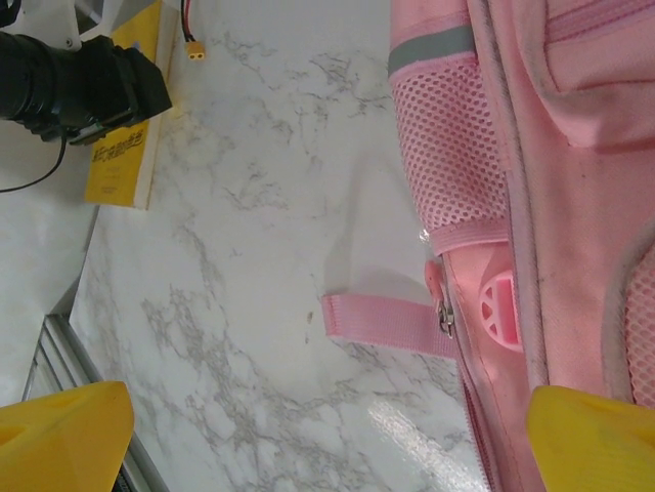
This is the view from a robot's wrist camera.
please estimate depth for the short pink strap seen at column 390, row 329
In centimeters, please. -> 21.8 cm
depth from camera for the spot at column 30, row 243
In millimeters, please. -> 521 mm
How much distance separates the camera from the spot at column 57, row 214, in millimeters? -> 531 mm
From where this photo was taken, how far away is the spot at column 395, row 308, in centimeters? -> 21.6 cm
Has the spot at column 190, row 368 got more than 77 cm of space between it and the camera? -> No
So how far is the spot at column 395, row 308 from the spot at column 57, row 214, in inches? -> 20.1 in
